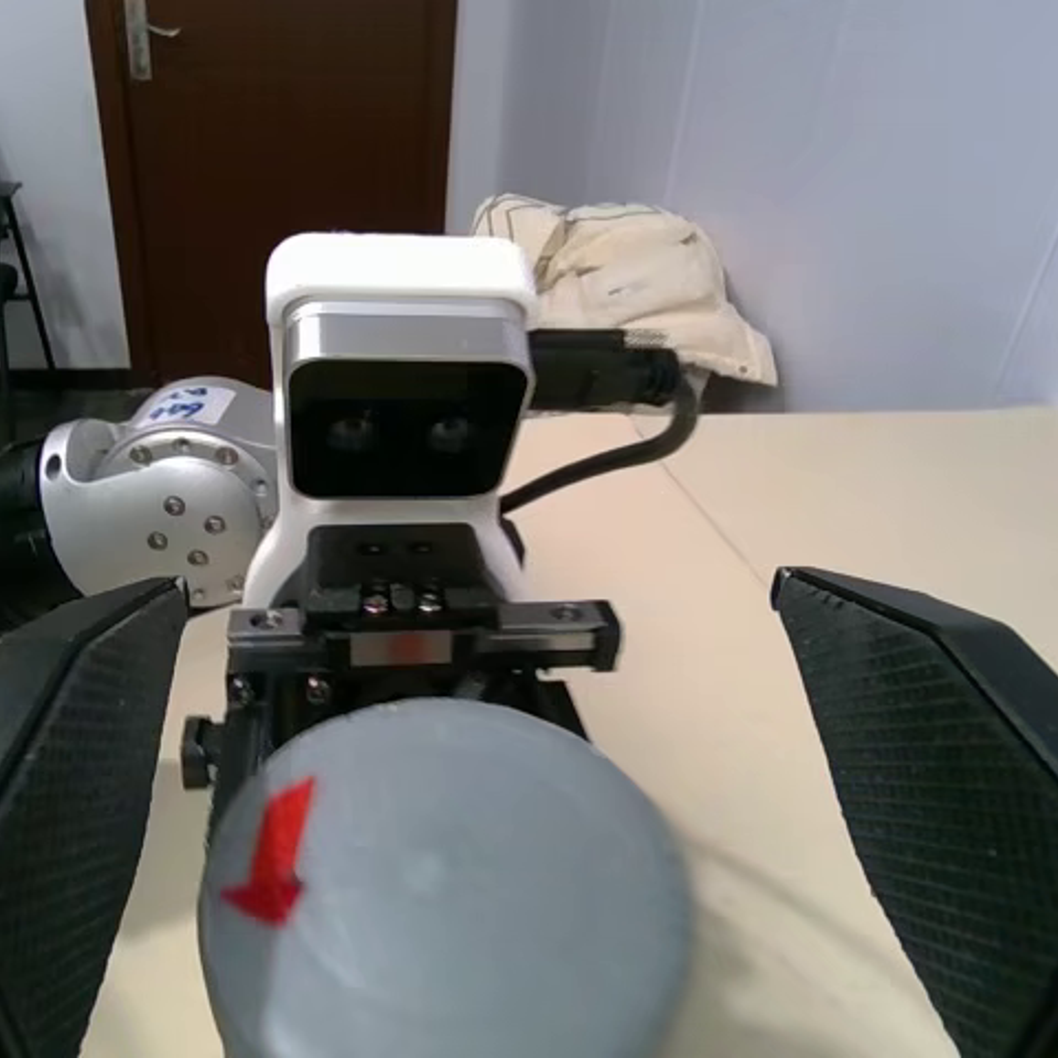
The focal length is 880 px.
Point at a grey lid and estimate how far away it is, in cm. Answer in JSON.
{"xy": [492, 909], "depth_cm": 8.4}
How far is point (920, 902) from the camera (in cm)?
7.4
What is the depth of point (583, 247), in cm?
124.7
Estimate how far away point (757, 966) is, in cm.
29.0
